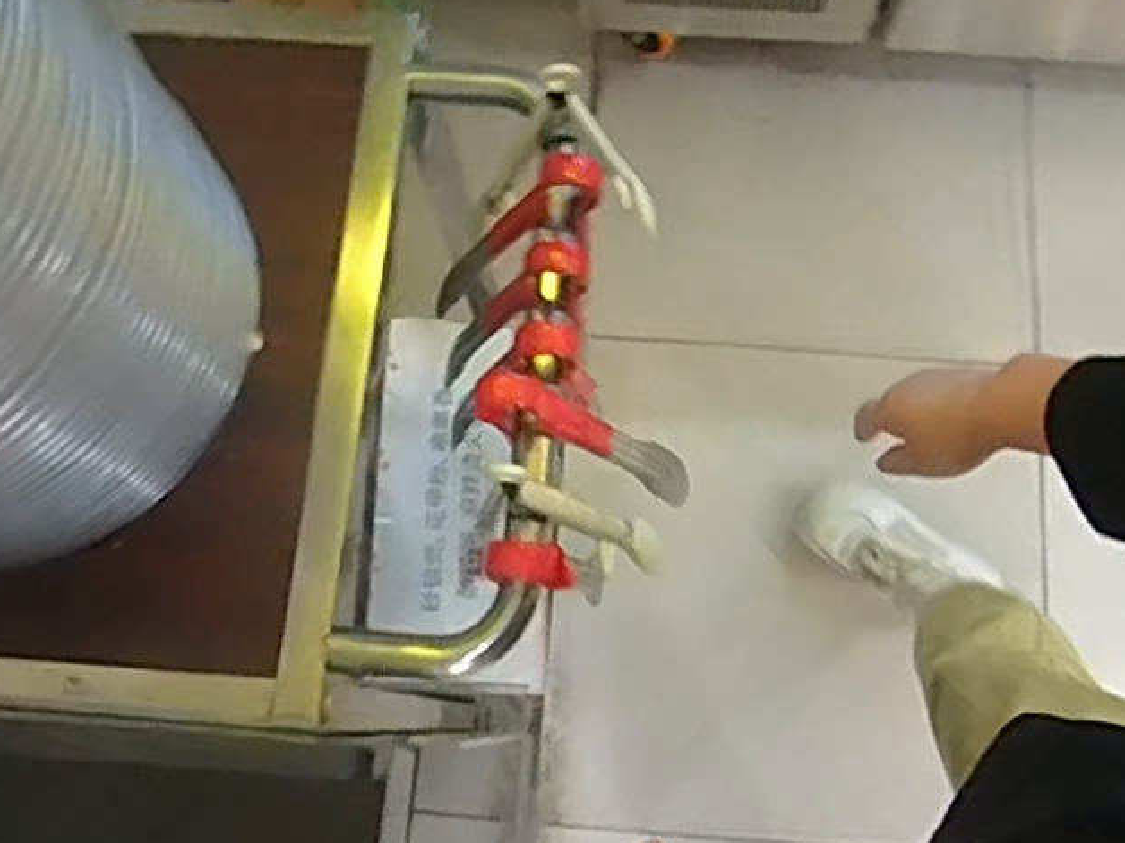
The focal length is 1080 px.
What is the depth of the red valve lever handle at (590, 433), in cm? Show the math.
Edge pixels: (474, 388), (689, 480)
Actual size ≈ 14.0 cm
Size in the image = √((689 − 474)² + (480 − 388)²) = 234 px
Depth = focal length × actual size ÷ size in the image = 1080 × 14.0 ÷ 234 = 64.6 cm
